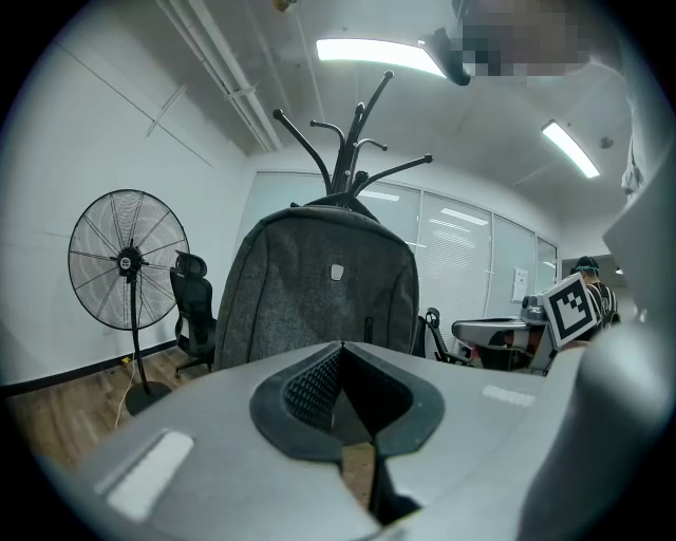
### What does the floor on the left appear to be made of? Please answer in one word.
Wood

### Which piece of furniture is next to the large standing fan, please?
A black office chair

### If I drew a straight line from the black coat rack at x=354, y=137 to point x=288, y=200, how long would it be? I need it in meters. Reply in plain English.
Somewhere around 1.57 m.

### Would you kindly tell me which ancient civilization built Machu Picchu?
Machu Picchu was built by the Inca civilization.

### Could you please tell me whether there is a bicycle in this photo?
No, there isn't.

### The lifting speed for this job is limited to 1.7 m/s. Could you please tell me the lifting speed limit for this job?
1.7 m/s

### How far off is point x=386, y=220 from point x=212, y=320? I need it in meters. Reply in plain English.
~1.81 m

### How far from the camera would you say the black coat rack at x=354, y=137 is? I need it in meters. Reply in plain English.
0.33 m, roughly.

